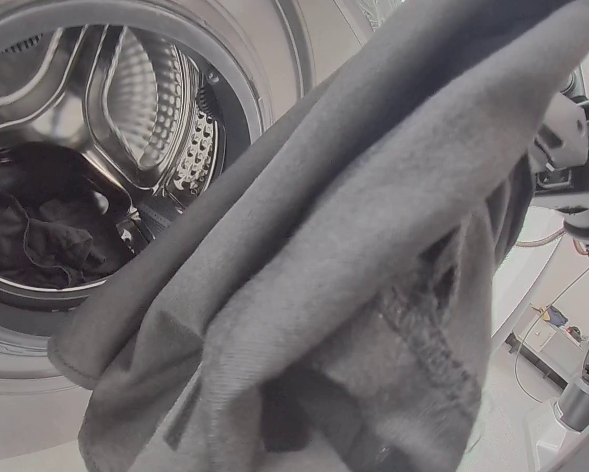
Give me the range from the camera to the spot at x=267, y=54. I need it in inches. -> 7.8 inches
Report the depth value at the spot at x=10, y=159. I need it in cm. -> 25.6 centimetres
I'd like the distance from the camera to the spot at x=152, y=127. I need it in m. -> 0.454 metres
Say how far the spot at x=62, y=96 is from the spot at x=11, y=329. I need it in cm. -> 32.5 centimetres
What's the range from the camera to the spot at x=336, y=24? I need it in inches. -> 9.0 inches
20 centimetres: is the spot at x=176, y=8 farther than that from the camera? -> no
